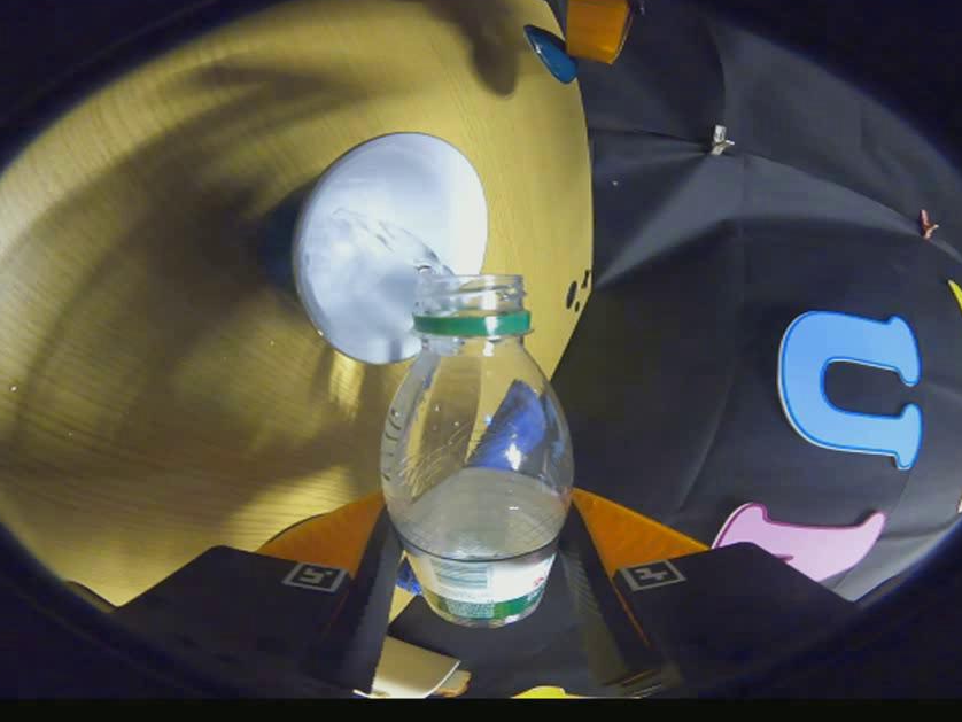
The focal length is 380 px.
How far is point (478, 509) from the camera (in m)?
0.100
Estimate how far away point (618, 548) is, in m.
0.092
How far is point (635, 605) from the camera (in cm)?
6.1
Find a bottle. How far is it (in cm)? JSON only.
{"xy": [474, 443], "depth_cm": 9.9}
